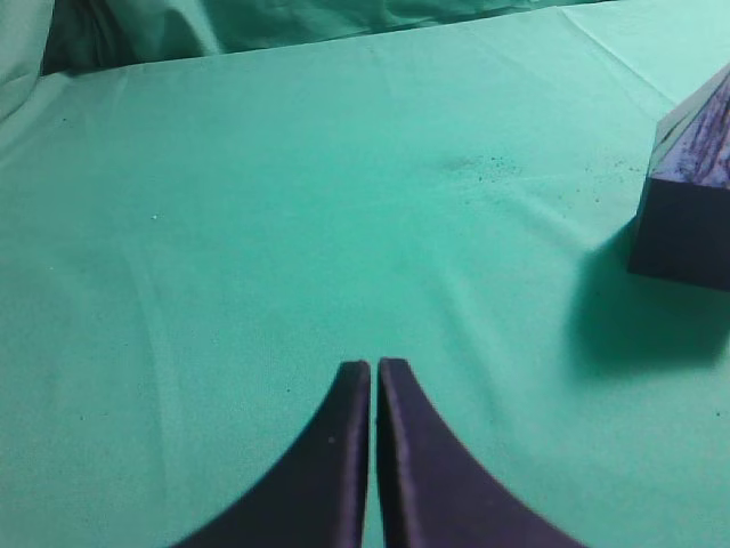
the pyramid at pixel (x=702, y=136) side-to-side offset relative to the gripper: right: 0.172 m
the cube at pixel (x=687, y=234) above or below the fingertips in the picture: above
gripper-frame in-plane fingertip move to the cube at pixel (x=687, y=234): right: 0.165 m, down: 0.023 m
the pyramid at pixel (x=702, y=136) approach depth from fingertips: 0.198 m
